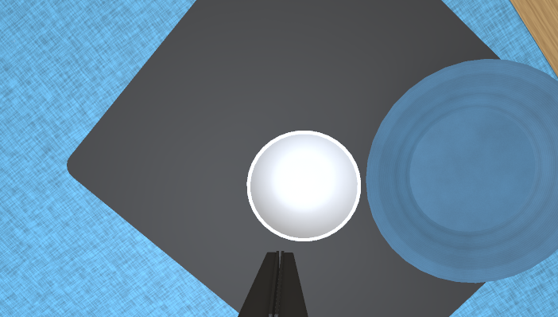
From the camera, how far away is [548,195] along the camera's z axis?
0.334 meters

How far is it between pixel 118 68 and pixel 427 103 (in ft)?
0.911

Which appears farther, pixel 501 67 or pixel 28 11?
pixel 28 11

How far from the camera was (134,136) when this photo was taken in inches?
13.84

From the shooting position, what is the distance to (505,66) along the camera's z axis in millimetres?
306

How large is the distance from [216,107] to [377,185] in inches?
6.40

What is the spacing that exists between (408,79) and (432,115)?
39 millimetres

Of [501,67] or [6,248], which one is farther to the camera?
[6,248]

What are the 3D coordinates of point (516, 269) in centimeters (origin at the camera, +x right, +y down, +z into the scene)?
(21.8, 10.1, 33.8)

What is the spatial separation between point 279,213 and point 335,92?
12.1cm

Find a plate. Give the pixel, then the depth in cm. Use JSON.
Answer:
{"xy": [482, 170], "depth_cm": 33.8}

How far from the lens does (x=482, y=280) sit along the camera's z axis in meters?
0.341

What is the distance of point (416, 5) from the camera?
31.8 cm

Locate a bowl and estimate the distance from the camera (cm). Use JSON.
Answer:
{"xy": [304, 185], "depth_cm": 34.9}

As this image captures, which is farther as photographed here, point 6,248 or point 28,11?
point 6,248

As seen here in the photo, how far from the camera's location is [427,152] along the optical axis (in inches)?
13.28

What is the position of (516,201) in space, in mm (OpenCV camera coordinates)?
(221, 39, 342)

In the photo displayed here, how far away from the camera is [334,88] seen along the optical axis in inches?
13.17

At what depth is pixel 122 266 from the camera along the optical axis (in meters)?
0.377
